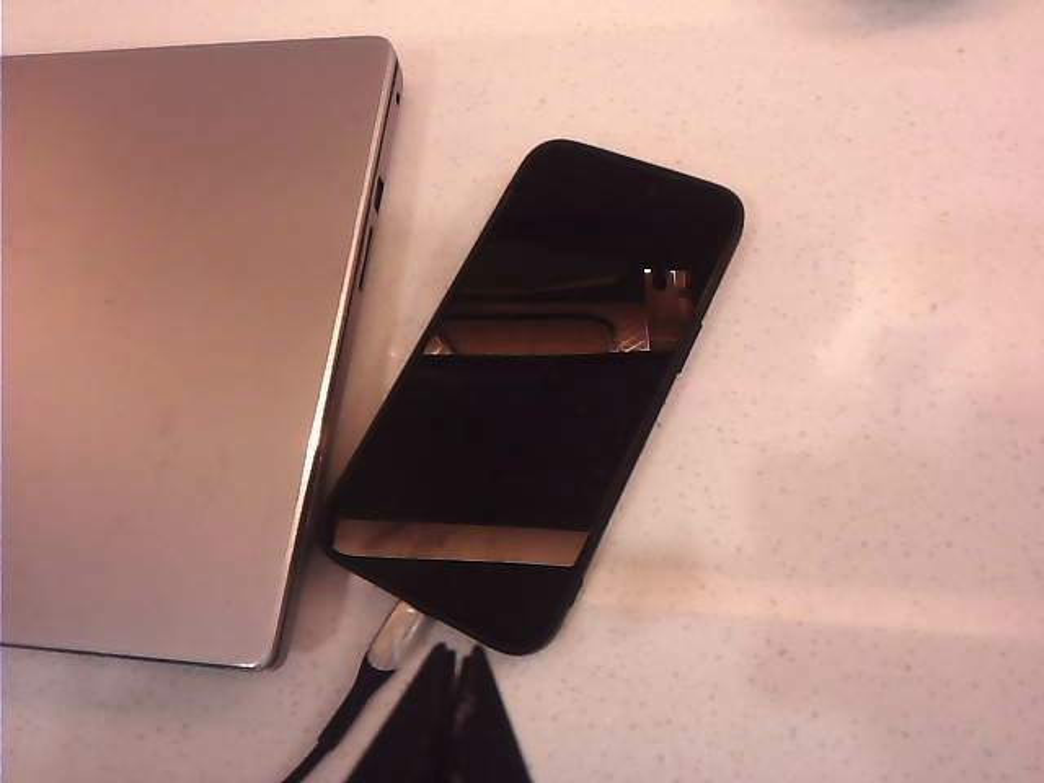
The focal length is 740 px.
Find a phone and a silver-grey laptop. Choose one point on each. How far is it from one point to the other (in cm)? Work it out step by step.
Phone: at (477, 493), depth ≈ 22.3 cm
Silver-grey laptop: at (193, 188), depth ≈ 26.8 cm
Offset in the image plane ≈ 14.7 cm
Depth offset = 26.8 − 22.3 = 4.5 cm
Distance = √(offset in the image plane² + depth offset²) = √(14.7² + 4.5²) = 15.4 cm
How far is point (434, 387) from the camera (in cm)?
23.8
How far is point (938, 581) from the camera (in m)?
0.20
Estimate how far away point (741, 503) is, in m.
0.22
